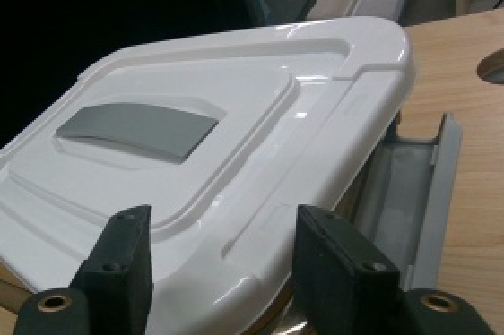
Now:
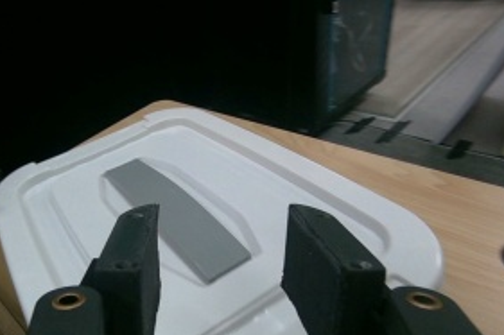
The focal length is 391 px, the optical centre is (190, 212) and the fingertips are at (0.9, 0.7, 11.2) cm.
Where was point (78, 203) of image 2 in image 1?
[41, 169]
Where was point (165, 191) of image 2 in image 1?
[118, 113]
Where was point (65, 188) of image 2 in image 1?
[23, 163]
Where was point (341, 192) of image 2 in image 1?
[288, 36]
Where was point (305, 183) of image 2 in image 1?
[249, 48]
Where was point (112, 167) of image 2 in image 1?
[61, 125]
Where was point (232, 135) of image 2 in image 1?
[169, 51]
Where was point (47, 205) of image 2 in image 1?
[11, 184]
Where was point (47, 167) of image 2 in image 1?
[0, 155]
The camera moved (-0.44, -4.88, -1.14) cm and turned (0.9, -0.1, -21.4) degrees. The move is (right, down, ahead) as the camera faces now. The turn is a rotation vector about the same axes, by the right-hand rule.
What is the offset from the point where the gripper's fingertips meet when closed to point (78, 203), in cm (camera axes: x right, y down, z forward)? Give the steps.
Same point in image 1: (41, 169)
Lens distortion: small
Without the rotation = (41, 169) rotated by (-0.9, 0.1, 21.4) degrees = (67, 124)
Disparity in y = 124 - 203 = -79 px
Pixels from centre = 124 - 212 = -88 px
Depth = (focal length * move down - pixels from centre * move ahead) / disparity = (391 * (-4.88) - (-88) * (-1.14)) / (-79) = (-1908.08 - 100.32) / (-79) = -2008.4 / (-79) = 25.4 cm
Right of the camera = (x - centre x) * depth / focal length = (78 - 190) * 25.4 / 391 = -7.3 cm
Down from the camera = (y - centre y) * depth / focal length = (203 - 212) * 25.4 / 391 = -0.6 cm
Offset = (right, down, depth) - fingertips = (-7.3, -0.6, 25.4) - (0.9, 0.7, 11.2) = (-8.2, -1.3, 14.2) cm
Would closing now pinch that exact spot? no
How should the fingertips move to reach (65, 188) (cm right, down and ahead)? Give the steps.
Same point in image 1: (23, 163)
Lens distortion: small
Without the rotation = (23, 163) rotated by (-0.9, 0.1, 21.4) degrees = (52, 112)
Disparity in y = 112 - 188 = -76 px
Pixels from centre = 112 - 212 = -100 px
Depth = (focal length * move down - pixels from centre * move ahead) / disparity = (391 * (-4.88) - (-100) * (-1.14)) / (-76) = (-1908.08 - 114) / (-76) = -2022.08 / (-76) = 26.6 cm
Right of the camera = (x - centre x) * depth / focal length = (65 - 190) * 26.6 / 391 = -8.5 cm
Down from the camera = (y - centre y) * depth / focal length = (188 - 212) * 26.6 / 391 = -1.6 cm
Offset = (right, down, depth) - fingertips = (-8.5, -1.6, 26.6) - (0.9, 0.7, 11.2) = (-9.4, -2.3, 15.4) cm
Would closing now pinch that exact spot? no
